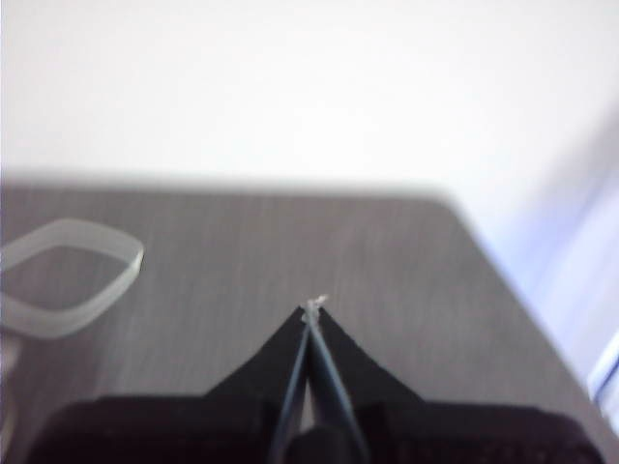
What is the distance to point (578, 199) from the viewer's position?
0.923 meters

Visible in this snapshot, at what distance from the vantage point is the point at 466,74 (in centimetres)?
75.0

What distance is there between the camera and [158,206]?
72.7cm

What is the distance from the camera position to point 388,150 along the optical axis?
81.9 cm

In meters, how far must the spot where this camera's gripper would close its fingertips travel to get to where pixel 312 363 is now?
0.023

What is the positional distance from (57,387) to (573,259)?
102.8 centimetres

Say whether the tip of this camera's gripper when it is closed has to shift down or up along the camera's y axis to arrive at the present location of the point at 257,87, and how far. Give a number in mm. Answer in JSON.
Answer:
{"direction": "up", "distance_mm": 263}

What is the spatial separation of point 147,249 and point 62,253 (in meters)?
0.110

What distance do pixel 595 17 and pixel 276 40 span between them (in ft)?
1.722

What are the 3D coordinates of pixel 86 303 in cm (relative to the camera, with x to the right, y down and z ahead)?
(-28.4, 8.9, 54.0)

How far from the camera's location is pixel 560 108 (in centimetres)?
80.3

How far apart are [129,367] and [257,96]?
18.33 inches

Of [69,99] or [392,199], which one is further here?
[392,199]

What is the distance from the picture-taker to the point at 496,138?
0.826m

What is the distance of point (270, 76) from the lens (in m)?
0.715

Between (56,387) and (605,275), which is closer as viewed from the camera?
(56,387)

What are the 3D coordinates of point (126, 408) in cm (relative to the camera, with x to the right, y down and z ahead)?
(-2.4, 2.3, 5.6)

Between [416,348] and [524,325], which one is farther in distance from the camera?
[524,325]

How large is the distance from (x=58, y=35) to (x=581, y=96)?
872 mm

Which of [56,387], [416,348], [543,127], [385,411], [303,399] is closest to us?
[385,411]

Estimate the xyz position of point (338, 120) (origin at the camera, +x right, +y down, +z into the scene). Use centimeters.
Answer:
(3.8, -19.6, 77.4)

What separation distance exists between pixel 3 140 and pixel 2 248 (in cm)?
22.4

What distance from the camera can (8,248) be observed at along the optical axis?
23.60 inches

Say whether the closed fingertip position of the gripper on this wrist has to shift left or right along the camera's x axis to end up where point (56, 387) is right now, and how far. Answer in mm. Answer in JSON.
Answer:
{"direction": "left", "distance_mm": 264}

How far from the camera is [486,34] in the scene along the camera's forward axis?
2.338ft

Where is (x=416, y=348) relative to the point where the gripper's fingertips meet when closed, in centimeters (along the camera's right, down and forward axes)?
(12.3, 12.1, 41.0)

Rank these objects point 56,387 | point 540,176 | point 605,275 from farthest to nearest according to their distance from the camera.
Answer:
point 605,275 → point 540,176 → point 56,387
